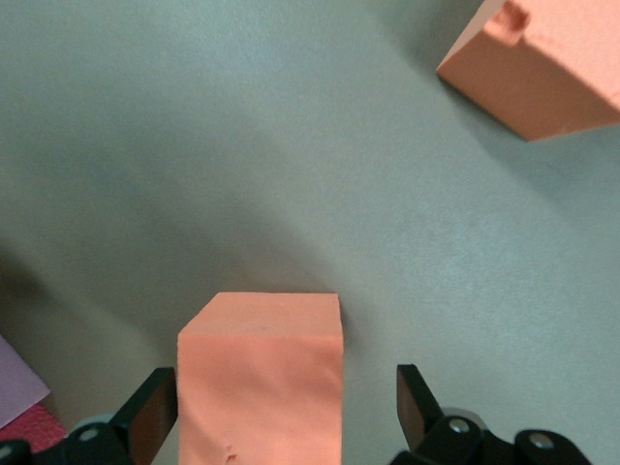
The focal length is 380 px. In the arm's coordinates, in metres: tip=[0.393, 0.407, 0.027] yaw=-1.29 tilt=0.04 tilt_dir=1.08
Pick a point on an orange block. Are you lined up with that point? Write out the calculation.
Orange block: pixel (262, 354)
Where the gripper would land: (287, 370)
Gap right in the image ~ -0.006 m
Gap up in the image ~ 0.020 m
Image right, in the arm's axes = (cos(yaw), sin(yaw)) = (cos(-1.29), sin(-1.29)) = (0.277, -0.961)
Image up, in the arm's axes = (-sin(yaw), cos(yaw)) = (0.961, 0.277)
Move = gap right * image right + gap up * image up = -0.006 * (0.277, -0.961) + 0.020 * (0.961, 0.277) = (0.018, 0.011) m
Goal = tip + move = (0.393, 0.407) + (0.018, 0.011) = (0.411, 0.418) m
Length of the move = sqrt(0.018**2 + 0.011**2) = 0.021 m
Lined up (within 0.02 m)? 0.021 >= 0.02, so no
